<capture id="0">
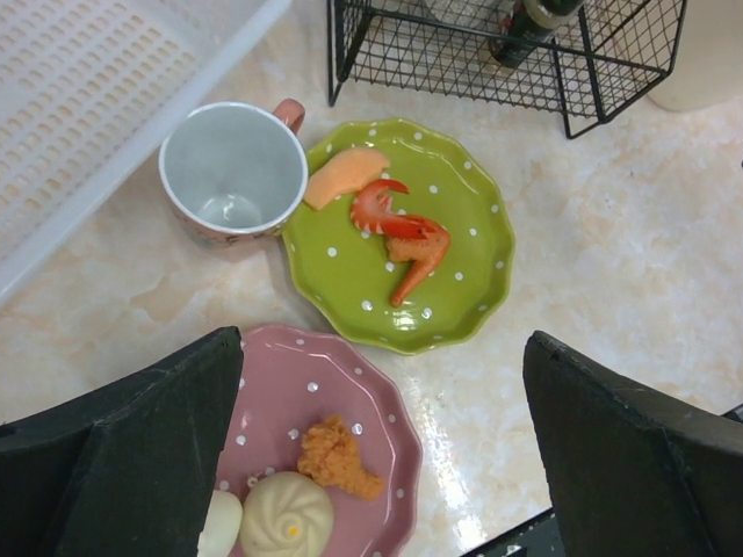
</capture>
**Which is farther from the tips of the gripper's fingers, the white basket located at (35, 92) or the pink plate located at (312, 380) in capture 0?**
The white basket.

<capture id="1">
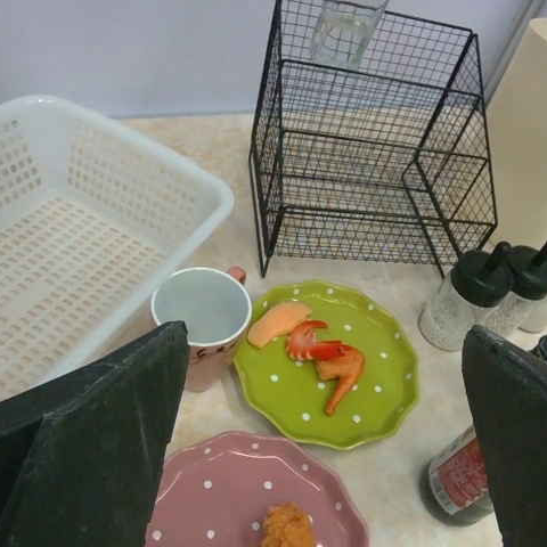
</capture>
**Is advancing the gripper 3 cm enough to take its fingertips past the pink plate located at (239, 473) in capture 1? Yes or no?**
No.

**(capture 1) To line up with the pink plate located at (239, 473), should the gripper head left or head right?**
Left.

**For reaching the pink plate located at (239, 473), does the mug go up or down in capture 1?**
Down.

